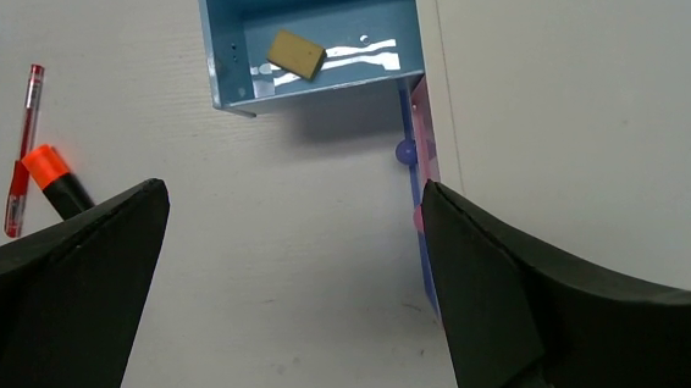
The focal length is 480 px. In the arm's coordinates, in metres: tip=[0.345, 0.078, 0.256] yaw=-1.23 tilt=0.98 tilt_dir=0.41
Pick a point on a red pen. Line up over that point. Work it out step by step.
Red pen: at (23, 150)
Going straight down, the gripper lands at: (337, 184)
Error right in the image: about -0.274 m
Error up in the image: about 0.027 m
Image right, in the arm's axes = (cos(yaw), sin(yaw)) = (cos(-1.23), sin(-1.23)) = (0.334, -0.942)
Image up, in the arm's axes = (-sin(yaw), cos(yaw)) = (0.942, 0.334)
Move = error right * image right + error up * image up = -0.274 * (0.334, -0.942) + 0.027 * (0.942, 0.334) = (-0.066, 0.267) m
Goal = tip + move = (0.345, 0.078) + (-0.066, 0.267) = (0.279, 0.345) m
Distance to move = sqrt((-0.066)^2 + 0.267^2) = 0.275 m
Already lined up (within 0.02 m)? 0.275 >= 0.02, so no
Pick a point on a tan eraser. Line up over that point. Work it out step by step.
Tan eraser: at (296, 54)
Going straight down, the gripper lands at: (337, 184)
Error right in the image: about -0.021 m
Error up in the image: about 0.082 m
Image right, in the arm's axes = (cos(yaw), sin(yaw)) = (cos(-1.23), sin(-1.23)) = (0.334, -0.942)
Image up, in the arm's axes = (-sin(yaw), cos(yaw)) = (0.942, 0.334)
Move = error right * image right + error up * image up = -0.021 * (0.334, -0.942) + 0.082 * (0.942, 0.334) = (0.070, 0.047) m
Goal = tip + move = (0.345, 0.078) + (0.070, 0.047) = (0.415, 0.125) m
Distance to move = sqrt(0.070^2 + 0.047^2) = 0.084 m
Already lined up (within 0.02 m)? 0.084 >= 0.02, so no
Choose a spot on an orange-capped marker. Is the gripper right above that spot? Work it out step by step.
Orange-capped marker: at (51, 181)
Going straight down, the gripper lands at: (337, 184)
Error right in the image: about -0.237 m
Error up in the image: about 0.001 m
Image right, in the arm's axes = (cos(yaw), sin(yaw)) = (cos(-1.23), sin(-1.23)) = (0.334, -0.942)
Image up, in the arm's axes = (-sin(yaw), cos(yaw)) = (0.942, 0.334)
Move = error right * image right + error up * image up = -0.237 * (0.334, -0.942) + 0.001 * (0.942, 0.334) = (-0.078, 0.224) m
Goal = tip + move = (0.345, 0.078) + (-0.078, 0.224) = (0.267, 0.302) m
Distance to move = sqrt((-0.078)^2 + 0.224^2) = 0.237 m
Lined up (within 0.02 m)? 0.237 >= 0.02, so no
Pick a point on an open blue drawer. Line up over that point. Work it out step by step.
Open blue drawer: at (243, 10)
Going straight down, the gripper lands at: (337, 184)
Error right in the image: about -0.056 m
Error up in the image: about 0.112 m
Image right, in the arm's axes = (cos(yaw), sin(yaw)) = (cos(-1.23), sin(-1.23)) = (0.334, -0.942)
Image up, in the arm's axes = (-sin(yaw), cos(yaw)) = (0.942, 0.334)
Move = error right * image right + error up * image up = -0.056 * (0.334, -0.942) + 0.112 * (0.942, 0.334) = (0.087, 0.090) m
Goal = tip + move = (0.345, 0.078) + (0.087, 0.090) = (0.432, 0.168) m
Distance to move = sqrt(0.087^2 + 0.090^2) = 0.125 m
Already lined up (within 0.02 m)? 0.125 >= 0.02, so no
